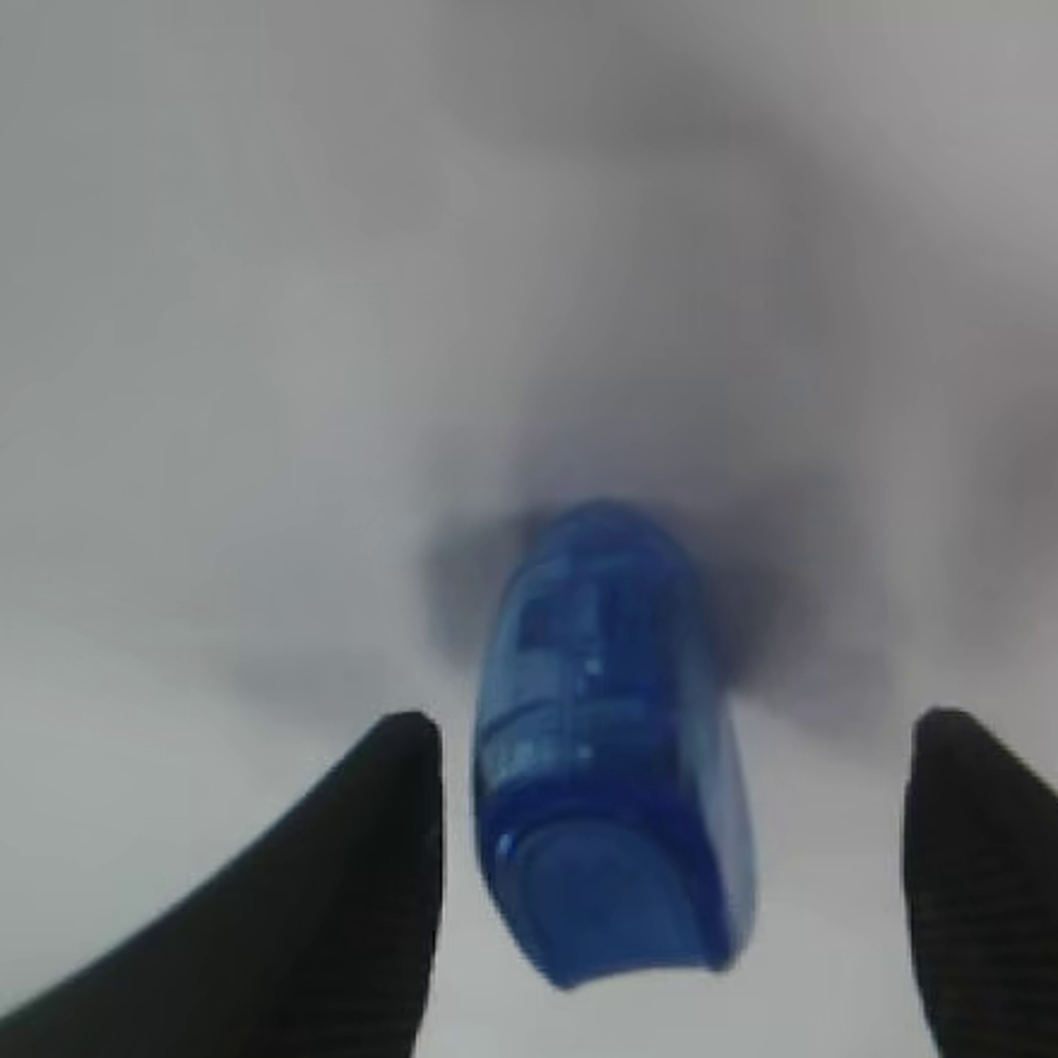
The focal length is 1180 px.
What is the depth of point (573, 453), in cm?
11.1
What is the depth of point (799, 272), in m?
0.101
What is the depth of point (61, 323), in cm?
10.5
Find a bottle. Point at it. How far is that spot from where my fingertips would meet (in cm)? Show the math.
Where the fingertips would meet: pixel (675, 799), depth ≈ 12.0 cm
Bottle: pixel (611, 804), depth ≈ 8.6 cm
Forward = object depth - fingertip depth = 8.6 - 12.0 = -3.4 cm
Right of the fingertips ≈ -0.5 cm
Down from the fingertips ≈ -0.9 cm
Straight-line distance = √(forward² + right² + down²) = √((-3.4)² + (-0.5)² + (-0.9)²) = 3.6 cm
